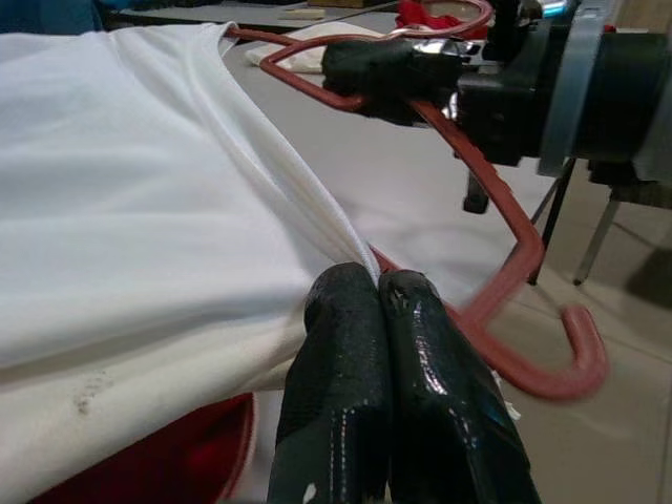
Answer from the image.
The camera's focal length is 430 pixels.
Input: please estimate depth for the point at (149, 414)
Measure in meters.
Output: approximately 0.081 meters
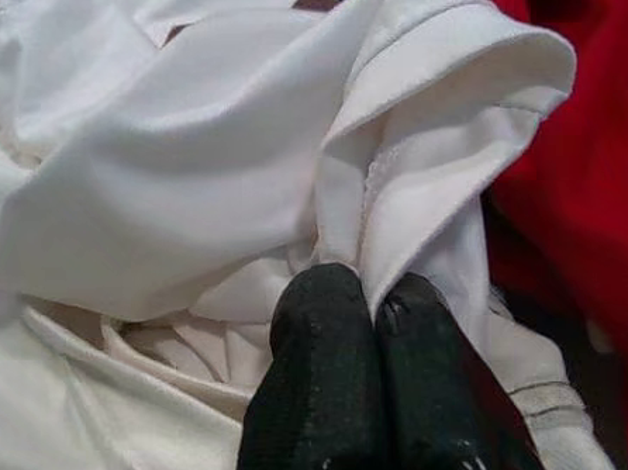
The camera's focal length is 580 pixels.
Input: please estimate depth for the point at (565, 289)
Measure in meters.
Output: approximately 0.134 meters
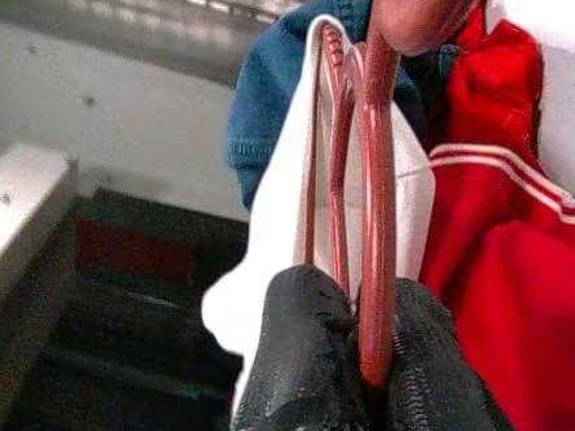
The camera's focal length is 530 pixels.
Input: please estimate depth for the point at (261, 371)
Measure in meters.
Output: approximately 0.066 meters
